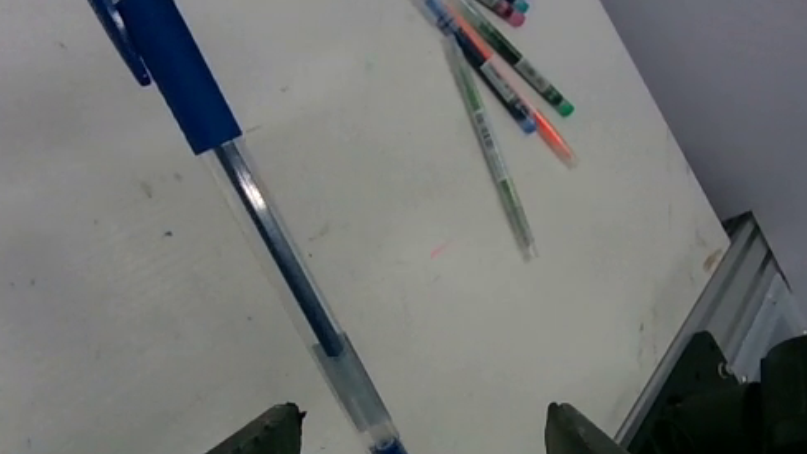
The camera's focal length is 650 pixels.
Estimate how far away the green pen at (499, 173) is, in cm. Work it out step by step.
Actual size ≈ 15.8 cm
Edges: (447, 34), (532, 258)
Apparent size = √((532 − 447)² + (258 − 34)²) = 240 px
Distance from the camera = focal length × actual size ÷ apparent size = 650 × 15.8 ÷ 240 = 42.8 cm
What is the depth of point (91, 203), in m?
0.252
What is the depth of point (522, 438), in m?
0.377
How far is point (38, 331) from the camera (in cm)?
23.0
